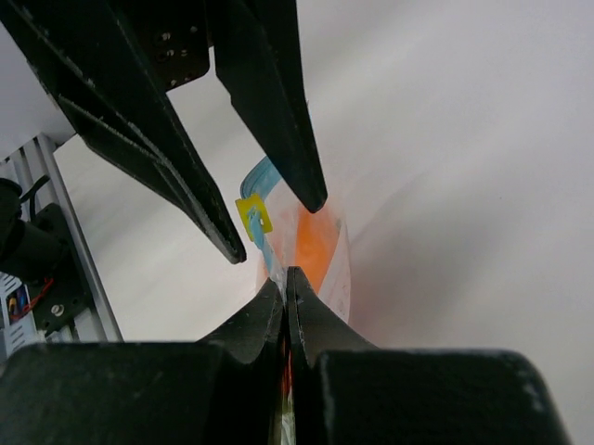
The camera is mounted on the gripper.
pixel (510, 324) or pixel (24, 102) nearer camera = Pixel (510, 324)
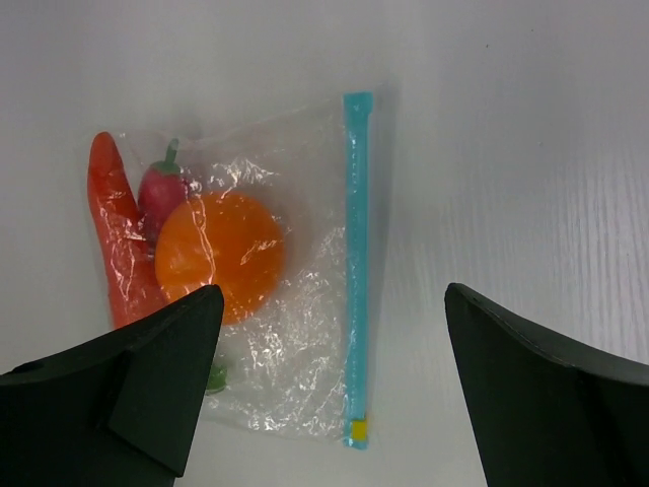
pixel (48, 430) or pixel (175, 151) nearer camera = Pixel (48, 430)
